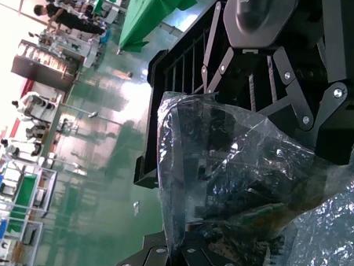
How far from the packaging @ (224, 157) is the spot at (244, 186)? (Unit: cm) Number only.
1.8
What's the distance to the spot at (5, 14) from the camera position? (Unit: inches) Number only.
268.7
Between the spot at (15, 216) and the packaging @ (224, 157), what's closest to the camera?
packaging @ (224, 157)
